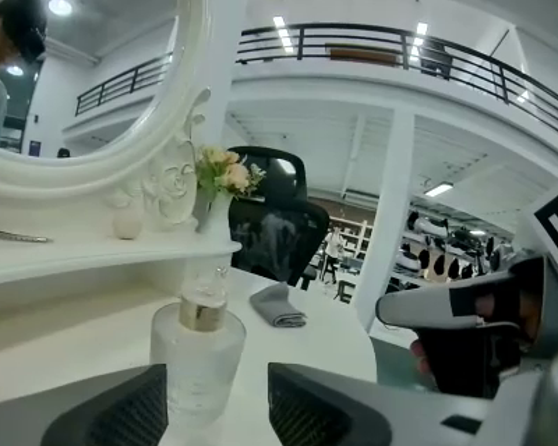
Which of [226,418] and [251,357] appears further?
[251,357]

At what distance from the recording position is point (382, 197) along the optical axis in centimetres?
212.2

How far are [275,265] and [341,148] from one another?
335.1 centimetres

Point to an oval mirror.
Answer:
[38, 34]

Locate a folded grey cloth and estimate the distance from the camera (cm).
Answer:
[278,307], 32.5 cm

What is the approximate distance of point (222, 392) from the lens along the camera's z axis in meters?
0.10

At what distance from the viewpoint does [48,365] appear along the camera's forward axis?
8.0cm

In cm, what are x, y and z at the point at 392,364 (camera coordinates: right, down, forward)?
(113.6, 122.9, 168.3)

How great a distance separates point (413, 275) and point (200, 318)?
8.149ft

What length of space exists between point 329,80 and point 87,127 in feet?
13.86

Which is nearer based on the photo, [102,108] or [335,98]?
[335,98]

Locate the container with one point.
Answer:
(198, 360)

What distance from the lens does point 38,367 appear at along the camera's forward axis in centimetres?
7.3

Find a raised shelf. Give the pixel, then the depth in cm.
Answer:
(53, 266), 10.6 cm

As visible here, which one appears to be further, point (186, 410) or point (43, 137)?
point (43, 137)

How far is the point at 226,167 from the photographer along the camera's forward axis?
501mm

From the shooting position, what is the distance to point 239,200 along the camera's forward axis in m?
0.68

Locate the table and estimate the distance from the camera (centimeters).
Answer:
(38,360), 7.8 centimeters

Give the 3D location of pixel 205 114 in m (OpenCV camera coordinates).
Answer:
(-0.157, -0.259, 0.461)

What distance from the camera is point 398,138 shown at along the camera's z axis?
6.824 feet

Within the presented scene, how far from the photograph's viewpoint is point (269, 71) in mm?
2277

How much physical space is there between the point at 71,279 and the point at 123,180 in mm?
168
